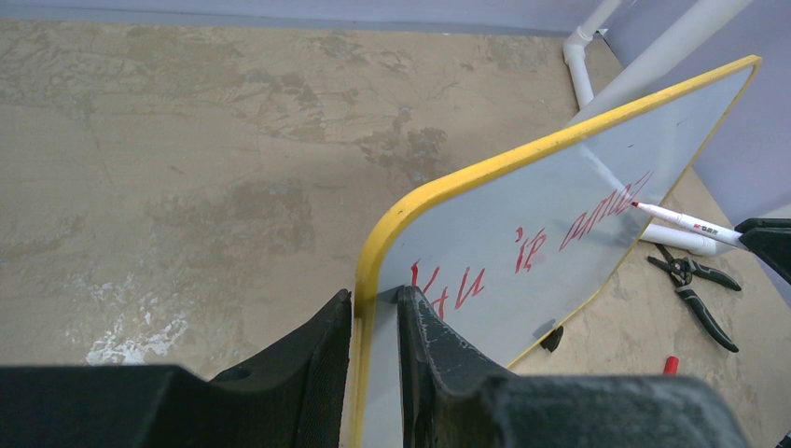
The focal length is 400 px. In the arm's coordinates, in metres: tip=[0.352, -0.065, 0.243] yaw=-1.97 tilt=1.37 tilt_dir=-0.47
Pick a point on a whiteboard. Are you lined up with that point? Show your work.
Whiteboard: at (509, 237)
Going straight down, the gripper lands at: (380, 293)
Error right in the image: about 0.063 m
Error up in the image: about 0.035 m
Image right, in the arm's axes = (cos(yaw), sin(yaw)) = (cos(-1.97), sin(-1.97)) = (-0.389, -0.921)
Image up, in the arm's axes = (-sin(yaw), cos(yaw)) = (0.921, -0.389)
Move = error right * image right + error up * image up = 0.063 * (-0.389, -0.921) + 0.035 * (0.921, -0.389) = (0.008, -0.072) m
Goal = tip + move = (0.352, -0.065) + (0.008, -0.072) = (0.360, -0.137) m
Length of the move = sqrt(0.008^2 + (-0.072)^2) = 0.072 m
Lined up (within 0.02 m)? 0.072 >= 0.02, so no
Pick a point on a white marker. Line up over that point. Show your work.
White marker: at (699, 226)
Going straight down, the gripper lands at: (380, 293)
Error right in the image: about 0.245 m
Error up in the image: about 0.088 m
Image right, in the arm's axes = (cos(yaw), sin(yaw)) = (cos(-1.97), sin(-1.97)) = (-0.389, -0.921)
Image up, in the arm's axes = (-sin(yaw), cos(yaw)) = (0.921, -0.389)
Move = error right * image right + error up * image up = 0.245 * (-0.389, -0.921) + 0.088 * (0.921, -0.389) = (-0.014, -0.260) m
Goal = tip + move = (0.352, -0.065) + (-0.014, -0.260) = (0.338, -0.325) m
Length of the move = sqrt((-0.014)^2 + (-0.260)^2) = 0.260 m
Lined up before the move (within 0.02 m)? 0.260 >= 0.02, so no
